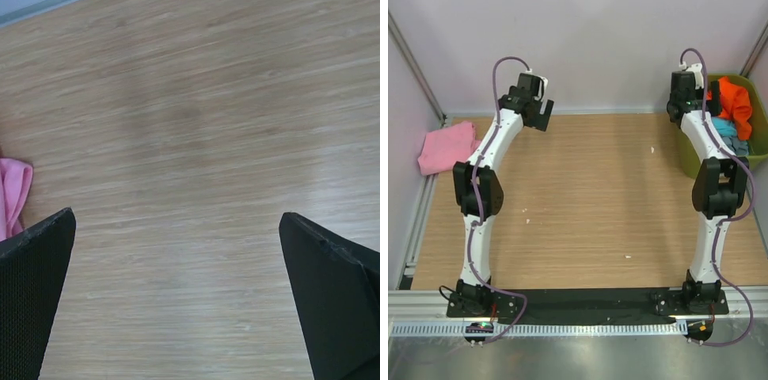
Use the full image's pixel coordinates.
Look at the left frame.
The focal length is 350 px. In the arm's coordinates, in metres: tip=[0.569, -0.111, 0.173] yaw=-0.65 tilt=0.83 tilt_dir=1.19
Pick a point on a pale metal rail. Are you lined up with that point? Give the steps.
Pale metal rail: pixel (38, 4)
Going straight down, the gripper lands at: (232, 183)
Offset right in the image ~ -0.191 m
Offset up in the image ~ 0.170 m
Image right, in the arm's axes = (cos(yaw), sin(yaw)) = (cos(-0.65), sin(-0.65)) = (0.796, -0.605)
Image up, in the arm's axes = (-sin(yaw), cos(yaw)) = (0.605, 0.796)
Move = offset right * image right + offset up * image up = -0.191 * (0.796, -0.605) + 0.170 * (0.605, 0.796) = (-0.049, 0.251) m
Goal = tip + move = (0.569, -0.111) + (-0.049, 0.251) = (0.520, 0.140) m
Length of the move = sqrt((-0.049)**2 + 0.251**2) = 0.256 m
Lined up (within 0.02 m)? 0.256 >= 0.02, so no
